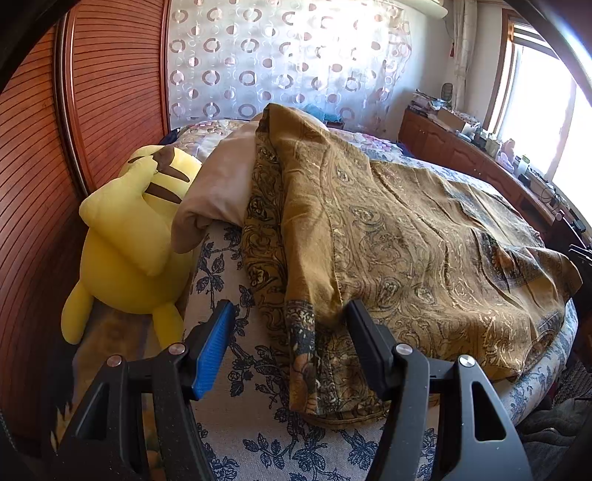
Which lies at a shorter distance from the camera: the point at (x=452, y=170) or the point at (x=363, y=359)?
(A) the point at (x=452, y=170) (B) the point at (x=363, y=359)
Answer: B
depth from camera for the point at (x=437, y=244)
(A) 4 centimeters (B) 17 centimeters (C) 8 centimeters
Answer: B
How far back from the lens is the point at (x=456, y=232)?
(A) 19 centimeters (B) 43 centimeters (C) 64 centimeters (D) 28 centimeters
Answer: A
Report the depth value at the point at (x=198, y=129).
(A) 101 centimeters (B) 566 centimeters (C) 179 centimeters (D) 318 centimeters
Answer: A
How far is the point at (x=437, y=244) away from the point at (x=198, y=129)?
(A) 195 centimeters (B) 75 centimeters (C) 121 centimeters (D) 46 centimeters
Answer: C
